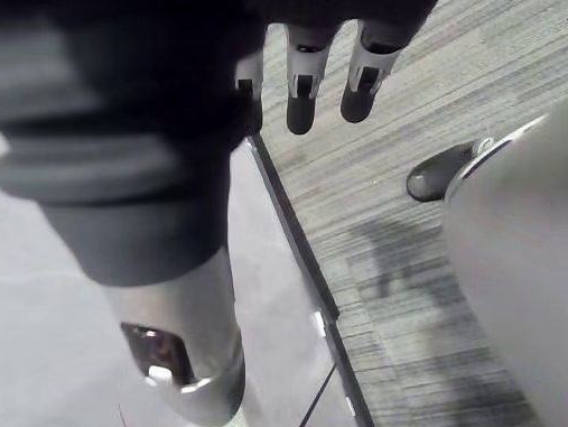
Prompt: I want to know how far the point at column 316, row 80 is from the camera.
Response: 16.0 cm

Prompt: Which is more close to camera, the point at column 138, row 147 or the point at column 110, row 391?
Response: the point at column 138, row 147

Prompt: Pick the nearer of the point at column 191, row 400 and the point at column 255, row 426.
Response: the point at column 191, row 400

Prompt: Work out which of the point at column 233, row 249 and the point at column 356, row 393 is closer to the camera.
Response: the point at column 233, row 249

